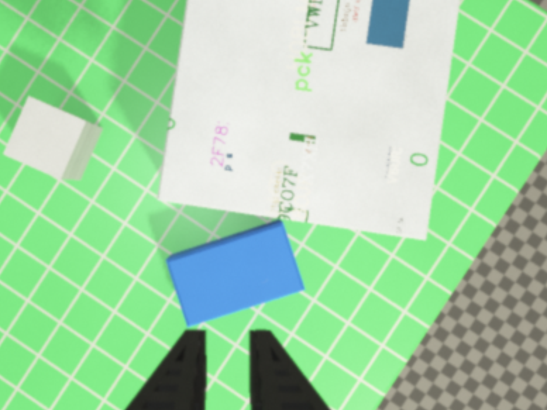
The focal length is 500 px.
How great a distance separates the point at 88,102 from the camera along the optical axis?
20.6 cm

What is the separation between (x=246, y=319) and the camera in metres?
0.215

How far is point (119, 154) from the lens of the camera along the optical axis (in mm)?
208

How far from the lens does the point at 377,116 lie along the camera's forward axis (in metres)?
0.173

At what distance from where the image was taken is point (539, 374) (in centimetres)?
99.8

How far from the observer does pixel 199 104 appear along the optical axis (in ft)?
0.553

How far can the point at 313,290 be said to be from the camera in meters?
0.216

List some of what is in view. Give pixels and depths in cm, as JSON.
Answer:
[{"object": "cube", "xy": [52, 140], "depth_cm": 18.3}, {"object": "box", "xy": [312, 81], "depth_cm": 17.1}, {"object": "block", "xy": [234, 272], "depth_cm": 19.6}]

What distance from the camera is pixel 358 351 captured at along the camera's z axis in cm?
21.9
